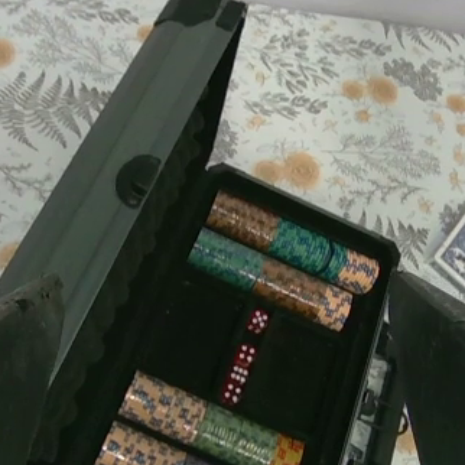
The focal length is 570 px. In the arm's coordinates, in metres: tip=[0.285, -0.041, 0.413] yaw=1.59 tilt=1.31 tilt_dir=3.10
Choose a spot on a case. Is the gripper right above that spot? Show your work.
Case: at (117, 226)
Where the gripper would land: (136, 417)
Error right in the image ≈ -0.028 m
Error up in the image ≈ 0.075 m
Image right, in the arm's axes = (cos(yaw), sin(yaw)) = (cos(1.59), sin(1.59)) = (-0.019, 1.000)
Image up, in the arm's axes = (-sin(yaw), cos(yaw)) = (-1.000, -0.019)
Move = error right * image right + error up * image up = -0.028 * (-0.019, 1.000) + 0.075 * (-1.000, -0.019) = (-0.074, -0.029) m
Goal = tip + move = (0.285, -0.041) + (-0.074, -0.029) = (0.211, -0.070) m
Length of the move = sqrt((-0.074)^2 + (-0.029)^2) = 0.079 m
Lined up (within 0.02 m)? 0.079 >= 0.02, so no
